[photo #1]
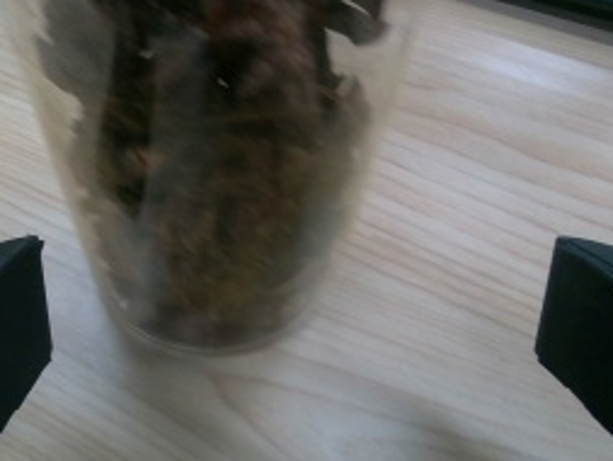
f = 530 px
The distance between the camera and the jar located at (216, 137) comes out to 78 mm.
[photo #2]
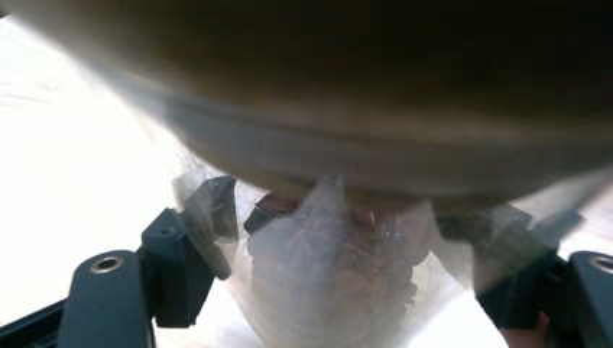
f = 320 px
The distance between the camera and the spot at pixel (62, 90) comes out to 252 mm.
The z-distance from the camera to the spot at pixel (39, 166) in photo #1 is 147 mm.
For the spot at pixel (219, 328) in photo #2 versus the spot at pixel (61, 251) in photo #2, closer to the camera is the spot at pixel (219, 328) in photo #2.
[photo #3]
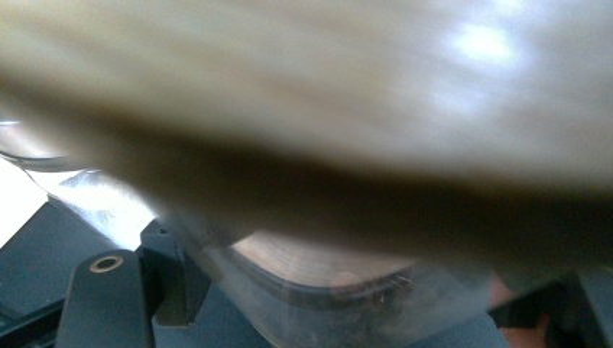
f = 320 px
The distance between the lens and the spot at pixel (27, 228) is 174 mm.
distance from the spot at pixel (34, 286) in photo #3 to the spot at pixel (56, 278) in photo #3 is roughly 10 mm
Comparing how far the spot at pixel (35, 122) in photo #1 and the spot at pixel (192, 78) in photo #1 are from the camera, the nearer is the spot at pixel (192, 78) in photo #1.
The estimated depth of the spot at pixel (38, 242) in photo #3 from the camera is 169 mm.
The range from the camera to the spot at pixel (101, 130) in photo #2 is 225 mm.
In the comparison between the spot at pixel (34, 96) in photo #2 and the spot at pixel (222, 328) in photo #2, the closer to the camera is the spot at pixel (222, 328) in photo #2.
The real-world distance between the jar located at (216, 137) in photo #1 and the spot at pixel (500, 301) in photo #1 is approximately 94 mm.
